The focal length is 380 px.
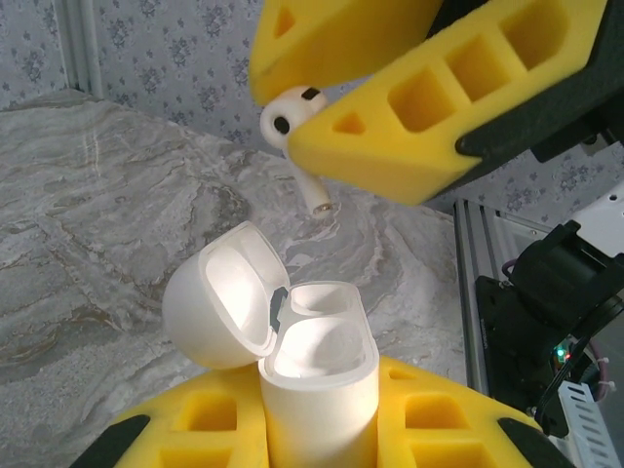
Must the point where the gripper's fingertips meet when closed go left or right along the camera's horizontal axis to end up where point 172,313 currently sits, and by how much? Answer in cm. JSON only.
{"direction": "left", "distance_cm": 2.7}

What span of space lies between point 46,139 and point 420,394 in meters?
0.629

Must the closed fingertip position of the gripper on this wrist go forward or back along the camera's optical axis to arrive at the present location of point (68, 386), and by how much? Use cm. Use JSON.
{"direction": "forward", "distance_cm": 19.6}

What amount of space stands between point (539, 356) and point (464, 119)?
1.356 ft

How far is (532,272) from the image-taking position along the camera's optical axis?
0.326 metres

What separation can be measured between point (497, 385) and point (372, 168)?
0.382m

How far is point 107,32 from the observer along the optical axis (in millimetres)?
676

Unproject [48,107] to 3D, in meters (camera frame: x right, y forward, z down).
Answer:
(-0.419, 0.606, -0.202)

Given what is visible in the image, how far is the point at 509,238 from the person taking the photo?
2.028 ft

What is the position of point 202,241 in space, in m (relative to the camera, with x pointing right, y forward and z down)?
(-0.126, 0.449, 0.008)

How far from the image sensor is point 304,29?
0.072 metres

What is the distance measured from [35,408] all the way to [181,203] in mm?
280

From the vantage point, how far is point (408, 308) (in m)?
0.440

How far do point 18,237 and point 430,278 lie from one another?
471 mm

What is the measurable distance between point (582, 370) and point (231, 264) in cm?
49.2

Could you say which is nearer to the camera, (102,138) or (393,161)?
(393,161)

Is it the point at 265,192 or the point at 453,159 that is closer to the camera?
the point at 453,159

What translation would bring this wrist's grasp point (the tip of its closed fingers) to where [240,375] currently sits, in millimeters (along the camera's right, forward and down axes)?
(-16, -18, -7)

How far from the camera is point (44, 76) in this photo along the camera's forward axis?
64.8 cm

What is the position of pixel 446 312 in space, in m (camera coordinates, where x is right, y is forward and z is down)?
(0.160, 0.449, 0.092)

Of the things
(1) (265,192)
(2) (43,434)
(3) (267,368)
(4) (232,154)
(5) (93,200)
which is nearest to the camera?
(3) (267,368)

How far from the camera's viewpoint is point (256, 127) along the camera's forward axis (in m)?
0.716

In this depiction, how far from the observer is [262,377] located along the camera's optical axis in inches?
2.46

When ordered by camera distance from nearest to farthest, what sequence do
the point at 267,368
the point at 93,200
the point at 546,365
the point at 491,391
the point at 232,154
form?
the point at 267,368, the point at 491,391, the point at 546,365, the point at 93,200, the point at 232,154

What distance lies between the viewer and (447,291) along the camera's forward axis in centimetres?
48.0

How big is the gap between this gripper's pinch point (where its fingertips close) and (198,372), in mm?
263

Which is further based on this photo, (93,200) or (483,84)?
(93,200)
